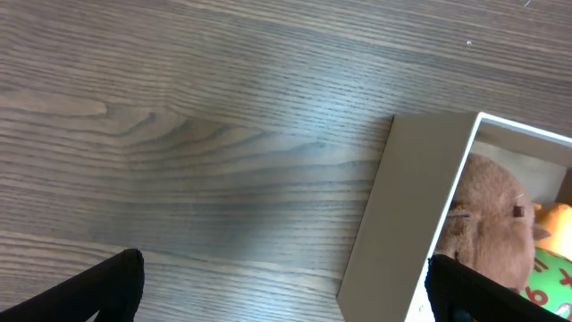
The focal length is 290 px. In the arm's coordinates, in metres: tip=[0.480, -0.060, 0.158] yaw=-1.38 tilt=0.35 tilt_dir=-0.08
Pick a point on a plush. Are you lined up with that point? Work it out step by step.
Plush: at (487, 210)
Going straight down, the gripper lands at: (268, 177)
Error right in the image ≈ 0.129 m
Error up in the image ≈ -0.003 m
Image right, in the arm's axes = (cos(yaw), sin(yaw)) = (cos(-1.38), sin(-1.38)) = (0.190, -0.982)
Image up, in the arm's axes = (-sin(yaw), cos(yaw)) = (0.982, 0.190)
Move = error right × image right + error up × image up = 0.129 × (0.190, -0.982) + (-0.003) × (0.982, 0.190) = (0.022, -0.127) m
New position = tip + move = (0.480, -0.060) + (0.022, -0.127) = (0.502, -0.187) m
Distance to move = √(0.022² + (-0.127)²) = 0.129 m
Lined up (within 0.02 m)? 0.129 ≥ 0.02, so no
